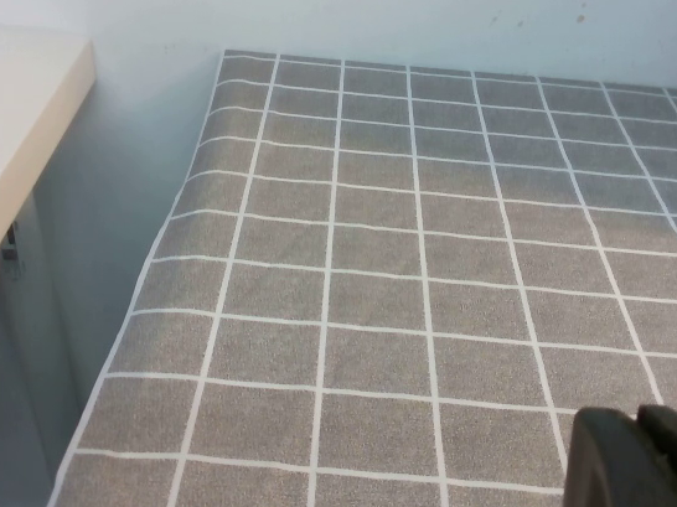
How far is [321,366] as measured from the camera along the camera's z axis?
0.345 m

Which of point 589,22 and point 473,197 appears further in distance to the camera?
point 589,22

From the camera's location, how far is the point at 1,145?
1.608 ft

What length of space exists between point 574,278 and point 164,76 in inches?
15.55

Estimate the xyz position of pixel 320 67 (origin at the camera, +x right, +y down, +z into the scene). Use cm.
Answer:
(-1.5, -15.3, 62.0)

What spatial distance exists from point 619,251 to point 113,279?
525 mm

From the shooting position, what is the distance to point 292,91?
0.580 meters

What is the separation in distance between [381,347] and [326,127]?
0.746 ft

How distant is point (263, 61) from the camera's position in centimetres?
61.9

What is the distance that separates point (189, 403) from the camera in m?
0.320

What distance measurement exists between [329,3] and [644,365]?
15.08 inches

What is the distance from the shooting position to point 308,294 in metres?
0.386

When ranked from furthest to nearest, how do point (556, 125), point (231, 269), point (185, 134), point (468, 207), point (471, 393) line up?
point (185, 134)
point (556, 125)
point (468, 207)
point (231, 269)
point (471, 393)

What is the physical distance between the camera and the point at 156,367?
1.099 feet

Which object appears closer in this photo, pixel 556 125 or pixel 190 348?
pixel 190 348

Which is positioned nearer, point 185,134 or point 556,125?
point 556,125

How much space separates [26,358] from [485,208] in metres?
0.521

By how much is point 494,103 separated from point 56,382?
0.539 meters

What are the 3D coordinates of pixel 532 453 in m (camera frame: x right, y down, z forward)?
(0.082, 0.084, 0.315)

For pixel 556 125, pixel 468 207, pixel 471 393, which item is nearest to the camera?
pixel 471 393

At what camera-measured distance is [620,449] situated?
0.095 metres

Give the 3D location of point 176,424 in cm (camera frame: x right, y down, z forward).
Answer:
(-6.7, 7.1, 31.0)

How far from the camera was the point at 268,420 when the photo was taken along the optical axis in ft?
1.039
